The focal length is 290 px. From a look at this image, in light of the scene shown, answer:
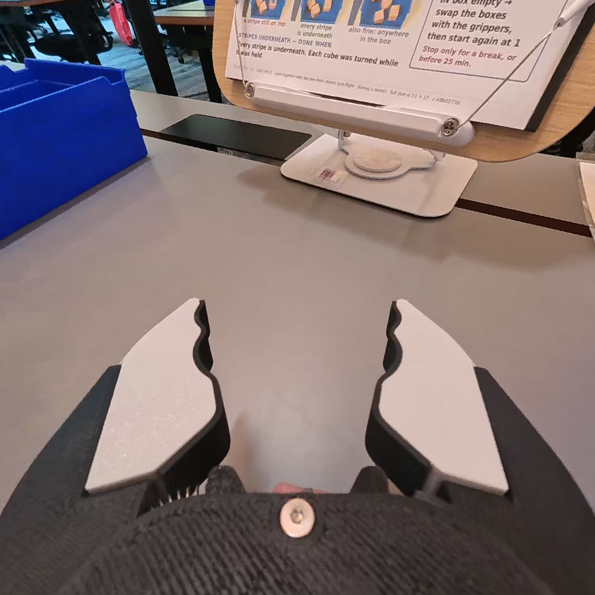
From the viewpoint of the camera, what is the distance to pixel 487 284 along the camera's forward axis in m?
0.26

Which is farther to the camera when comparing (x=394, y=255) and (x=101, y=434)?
(x=394, y=255)

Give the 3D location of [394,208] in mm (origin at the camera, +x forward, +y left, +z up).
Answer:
(340, -111, 99)

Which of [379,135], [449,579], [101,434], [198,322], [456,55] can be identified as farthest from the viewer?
[379,135]

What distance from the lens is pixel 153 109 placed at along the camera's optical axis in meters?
0.61

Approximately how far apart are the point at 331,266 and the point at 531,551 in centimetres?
24.4

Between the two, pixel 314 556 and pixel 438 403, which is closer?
pixel 314 556

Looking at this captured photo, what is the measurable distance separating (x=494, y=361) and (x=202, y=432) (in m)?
0.22

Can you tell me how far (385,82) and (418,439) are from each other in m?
0.28

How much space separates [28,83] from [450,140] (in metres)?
0.61

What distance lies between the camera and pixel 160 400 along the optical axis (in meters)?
0.07

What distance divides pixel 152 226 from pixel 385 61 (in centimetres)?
27.6

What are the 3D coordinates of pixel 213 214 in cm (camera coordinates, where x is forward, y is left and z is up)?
(35.0, 9.9, 9.5)

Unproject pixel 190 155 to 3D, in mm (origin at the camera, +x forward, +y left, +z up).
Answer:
(460, 164, 215)

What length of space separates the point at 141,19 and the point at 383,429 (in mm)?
953

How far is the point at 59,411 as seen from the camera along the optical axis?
196mm

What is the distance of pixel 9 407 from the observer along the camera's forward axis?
0.20 meters

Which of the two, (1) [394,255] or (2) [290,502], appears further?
(1) [394,255]

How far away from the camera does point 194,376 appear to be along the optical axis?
8.2cm

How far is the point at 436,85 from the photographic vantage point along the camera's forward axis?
231mm

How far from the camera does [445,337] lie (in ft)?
0.33

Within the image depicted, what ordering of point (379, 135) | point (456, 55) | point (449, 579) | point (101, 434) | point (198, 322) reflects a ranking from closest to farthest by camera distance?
point (449, 579), point (101, 434), point (198, 322), point (456, 55), point (379, 135)

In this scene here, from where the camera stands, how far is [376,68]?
249 millimetres
